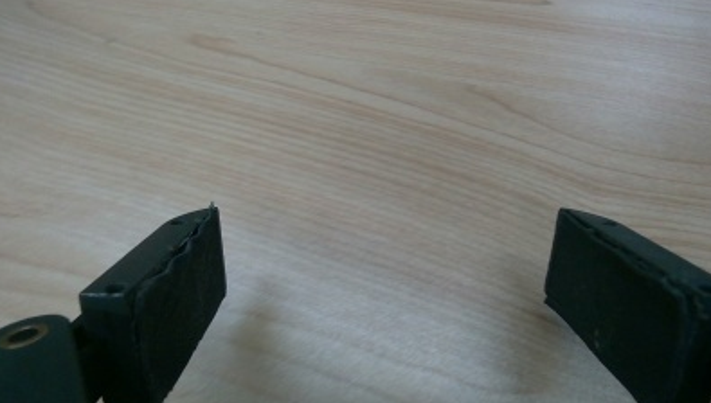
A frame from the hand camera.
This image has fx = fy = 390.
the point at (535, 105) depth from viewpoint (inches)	5
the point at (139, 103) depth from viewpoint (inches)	6
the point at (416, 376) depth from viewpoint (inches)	4
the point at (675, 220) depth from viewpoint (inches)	5
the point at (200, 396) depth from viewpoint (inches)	4
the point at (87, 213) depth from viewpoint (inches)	5
